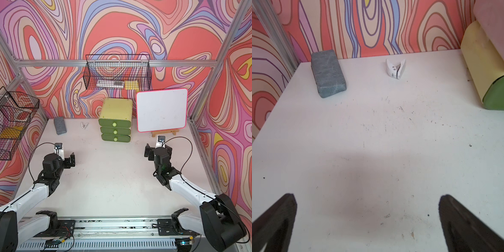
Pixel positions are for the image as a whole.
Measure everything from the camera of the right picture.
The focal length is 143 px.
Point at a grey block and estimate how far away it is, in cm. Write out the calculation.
Location: (329, 73)
Endpoints: (314, 76), (341, 69)
Apparent size = sqrt((341 - 314)**2 + (76 - 69)**2) = 28 px
Actual size ~ 7.0 cm
Distance from the camera = focal length * actual size / apparent size = 143 * 7.0 / 28 = 35.8 cm
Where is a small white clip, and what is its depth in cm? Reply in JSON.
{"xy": [395, 68], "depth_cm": 34.9}
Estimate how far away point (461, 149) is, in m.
0.234
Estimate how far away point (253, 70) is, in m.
0.358
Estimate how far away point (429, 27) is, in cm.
40.5
